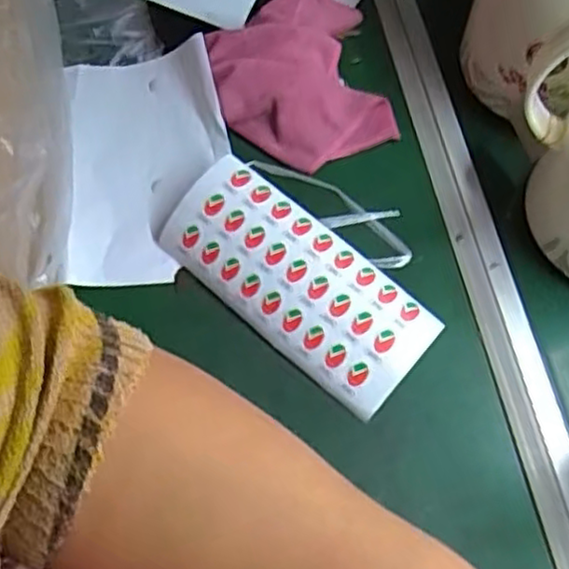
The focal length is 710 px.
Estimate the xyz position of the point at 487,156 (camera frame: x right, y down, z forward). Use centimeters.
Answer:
(17.9, -11.3, 62.1)

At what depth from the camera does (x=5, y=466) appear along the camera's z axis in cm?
23.4

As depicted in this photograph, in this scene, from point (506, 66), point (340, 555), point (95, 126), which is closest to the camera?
point (340, 555)

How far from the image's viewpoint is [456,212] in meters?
0.606

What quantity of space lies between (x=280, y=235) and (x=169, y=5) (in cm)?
27.5

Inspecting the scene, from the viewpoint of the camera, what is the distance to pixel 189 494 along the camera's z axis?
241 millimetres

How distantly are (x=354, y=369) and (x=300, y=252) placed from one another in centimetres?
10.2

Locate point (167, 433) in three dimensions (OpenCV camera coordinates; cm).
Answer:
(-4.1, 5.2, 24.8)

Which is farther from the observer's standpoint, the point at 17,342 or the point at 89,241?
the point at 89,241

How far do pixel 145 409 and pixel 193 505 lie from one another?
3.7 centimetres

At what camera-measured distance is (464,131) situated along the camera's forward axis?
0.641 metres

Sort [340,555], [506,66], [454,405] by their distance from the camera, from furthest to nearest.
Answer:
[506,66], [454,405], [340,555]

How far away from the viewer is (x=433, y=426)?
1.784 ft

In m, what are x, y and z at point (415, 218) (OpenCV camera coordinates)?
(0.113, -0.057, 0.608)

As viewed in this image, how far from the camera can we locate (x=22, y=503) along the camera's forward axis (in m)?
0.246

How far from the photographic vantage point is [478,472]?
0.530 metres

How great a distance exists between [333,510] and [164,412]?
6.9cm

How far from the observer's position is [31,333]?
249 millimetres

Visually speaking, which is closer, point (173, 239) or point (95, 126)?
point (173, 239)

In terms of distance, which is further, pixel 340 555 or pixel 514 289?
pixel 514 289

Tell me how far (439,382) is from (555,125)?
214mm

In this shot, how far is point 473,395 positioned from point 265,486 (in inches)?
13.16

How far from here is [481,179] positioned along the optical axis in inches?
24.29
